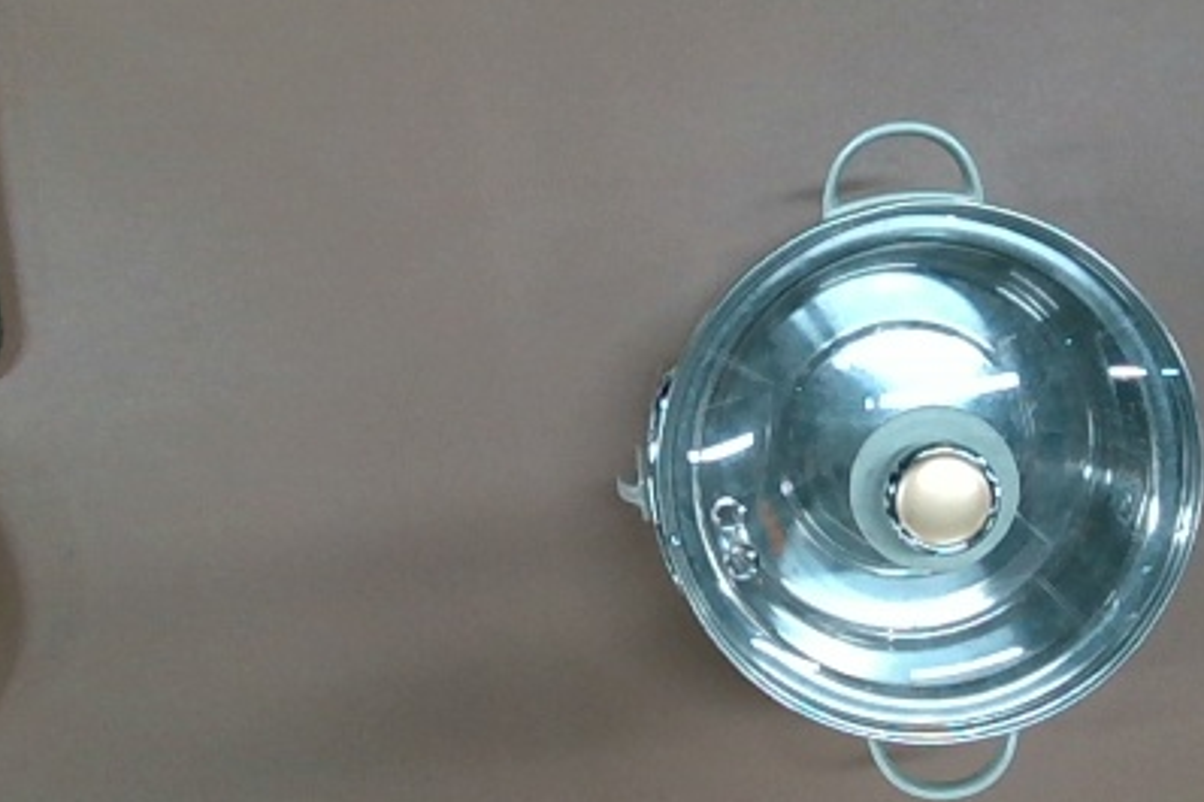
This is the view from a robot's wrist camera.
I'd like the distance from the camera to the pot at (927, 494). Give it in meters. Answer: Around 0.465 m.
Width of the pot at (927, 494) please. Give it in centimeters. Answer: 24.3 cm wide.
